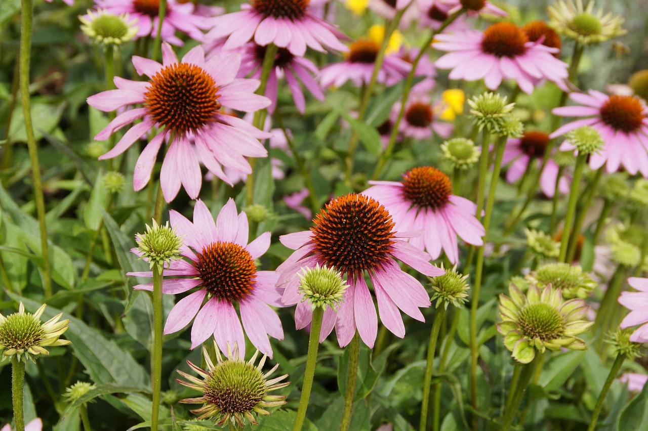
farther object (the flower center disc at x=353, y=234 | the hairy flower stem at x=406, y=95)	The hairy flower stem
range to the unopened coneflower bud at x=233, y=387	36.1 cm
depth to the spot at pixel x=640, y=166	55.5 cm
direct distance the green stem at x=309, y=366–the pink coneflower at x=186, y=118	14.7 cm
